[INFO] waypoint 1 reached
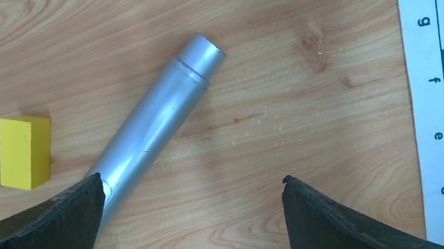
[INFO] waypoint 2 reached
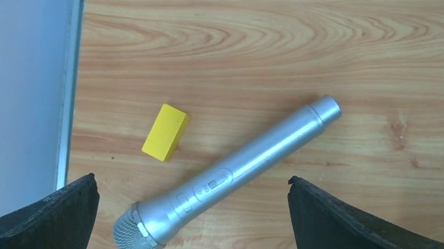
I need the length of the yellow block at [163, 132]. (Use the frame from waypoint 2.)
My estimate is 5.1 cm.
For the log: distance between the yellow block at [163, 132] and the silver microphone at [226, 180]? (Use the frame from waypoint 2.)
approx 7.4 cm
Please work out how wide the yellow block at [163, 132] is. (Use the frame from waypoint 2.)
About 2.9 cm, judging by the image.
